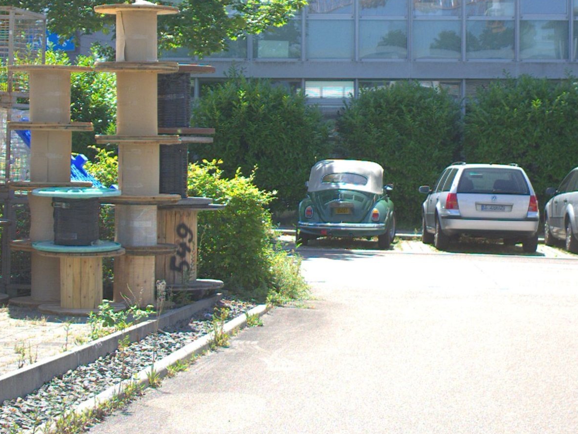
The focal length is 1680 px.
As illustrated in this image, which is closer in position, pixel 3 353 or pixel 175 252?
pixel 3 353

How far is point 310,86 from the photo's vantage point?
128 feet

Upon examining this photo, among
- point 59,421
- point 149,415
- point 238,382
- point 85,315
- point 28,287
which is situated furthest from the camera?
point 28,287

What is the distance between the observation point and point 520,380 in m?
12.2

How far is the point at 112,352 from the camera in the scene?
39.9ft

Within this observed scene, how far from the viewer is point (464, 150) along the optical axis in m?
34.4

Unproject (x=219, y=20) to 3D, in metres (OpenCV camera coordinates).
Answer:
(-1.19, -3.34, 28.76)

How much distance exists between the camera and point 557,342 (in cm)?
1464

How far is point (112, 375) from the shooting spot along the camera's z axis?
11537 mm

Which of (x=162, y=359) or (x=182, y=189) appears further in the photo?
(x=182, y=189)

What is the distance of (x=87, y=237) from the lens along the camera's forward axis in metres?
15.0

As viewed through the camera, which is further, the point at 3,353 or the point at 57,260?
the point at 57,260

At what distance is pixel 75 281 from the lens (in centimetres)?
1581

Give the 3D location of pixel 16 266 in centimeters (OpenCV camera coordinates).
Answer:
(-270, 49, 1663)

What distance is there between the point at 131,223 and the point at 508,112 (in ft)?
57.3

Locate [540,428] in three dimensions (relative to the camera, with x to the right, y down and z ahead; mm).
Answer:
(1488, 1240, 9980)

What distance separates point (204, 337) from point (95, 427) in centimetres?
462

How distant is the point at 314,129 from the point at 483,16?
20.4 ft

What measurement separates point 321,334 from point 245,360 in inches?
72.5

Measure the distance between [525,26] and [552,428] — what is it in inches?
1130

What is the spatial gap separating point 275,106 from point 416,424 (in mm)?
24099

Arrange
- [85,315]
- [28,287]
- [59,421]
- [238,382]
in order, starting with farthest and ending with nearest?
[28,287] → [85,315] → [238,382] → [59,421]

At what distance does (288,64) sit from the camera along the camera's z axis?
37.8 m
